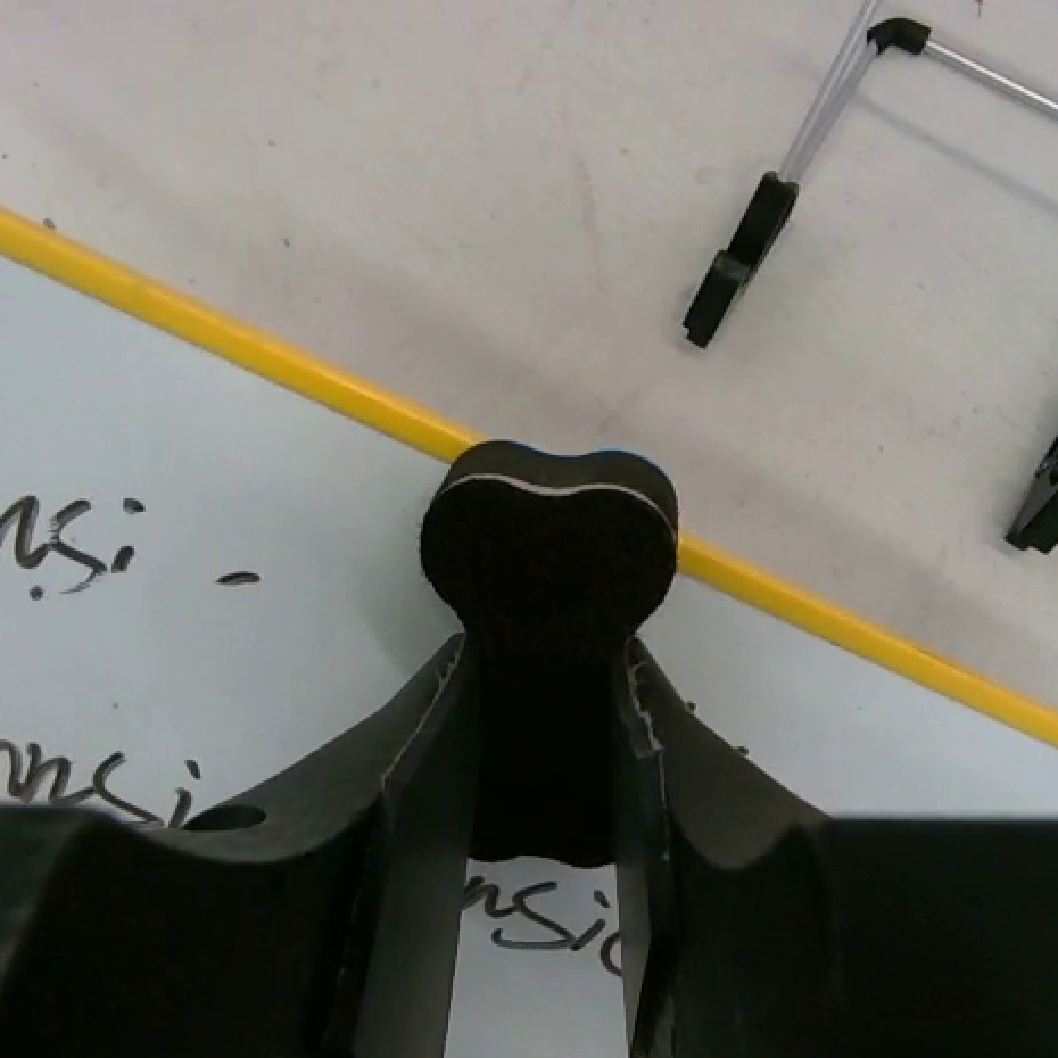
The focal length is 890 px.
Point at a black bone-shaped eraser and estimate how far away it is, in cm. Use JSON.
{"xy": [544, 535], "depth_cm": 13.2}
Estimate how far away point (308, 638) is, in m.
0.16
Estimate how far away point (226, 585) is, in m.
0.16
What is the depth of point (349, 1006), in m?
0.06
